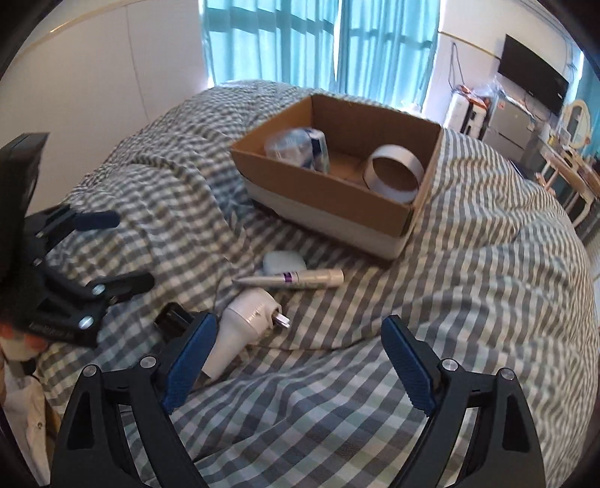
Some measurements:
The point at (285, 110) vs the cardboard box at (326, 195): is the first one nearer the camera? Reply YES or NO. NO
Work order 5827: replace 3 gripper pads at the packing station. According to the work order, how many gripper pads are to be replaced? The work order calls for 3 gripper pads to be replaced.
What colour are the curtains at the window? Turquoise blue
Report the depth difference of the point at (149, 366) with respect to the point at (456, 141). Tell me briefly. Just about -33.4 cm.
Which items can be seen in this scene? The scene includes an open box holding a roll of tape, a marker-like white tube, a white device with plug prongs, a small rounded grey object, checkered fabric, curtains, a television and gripper jaws.
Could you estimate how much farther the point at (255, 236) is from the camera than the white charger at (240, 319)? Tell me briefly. by 9.4 cm
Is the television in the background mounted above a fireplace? No, the television is mounted on a plain wall with a small refrigerator near it.
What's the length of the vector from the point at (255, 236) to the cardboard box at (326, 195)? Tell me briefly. Somewhere around 11.7 cm.
